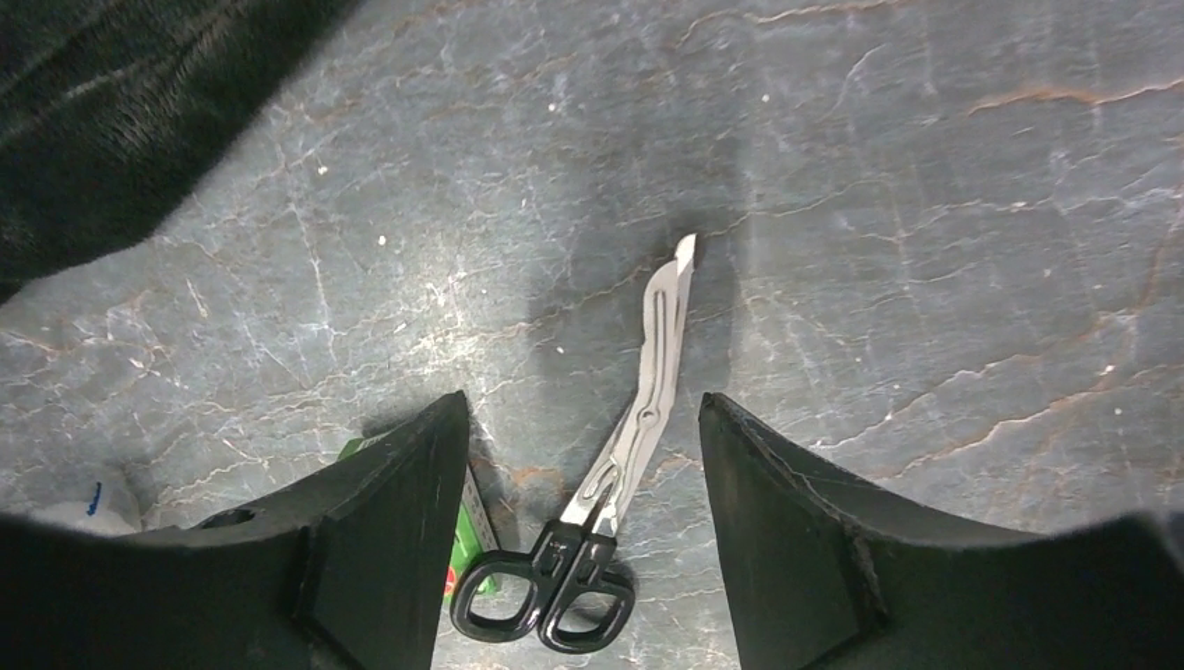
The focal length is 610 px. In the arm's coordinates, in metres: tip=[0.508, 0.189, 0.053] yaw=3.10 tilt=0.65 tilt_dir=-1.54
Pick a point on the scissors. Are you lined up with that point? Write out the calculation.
Scissors: pixel (564, 572)
Spot straight below the gripper: (590, 361)
Gap right in the picture ≈ -0.007 m
Gap up in the picture ≈ -0.068 m
Picture right, in the arm's axes = (cos(yaw), sin(yaw)) = (cos(3.10), sin(3.10)) = (-0.999, 0.042)
Picture up, in the arm's axes = (-sin(yaw), cos(yaw)) = (-0.042, -0.999)
Move = gap right × picture right + gap up × picture up = -0.007 × (-0.999, 0.042) + (-0.068) × (-0.042, -0.999) = (0.010, 0.068) m
Goal = tip + move = (0.508, 0.189) + (0.010, 0.068) = (0.518, 0.257) m
Length of the move = √(0.010² + 0.068²) = 0.069 m
Lined up (within 0.02 m)? 0.069 ≥ 0.02, so no
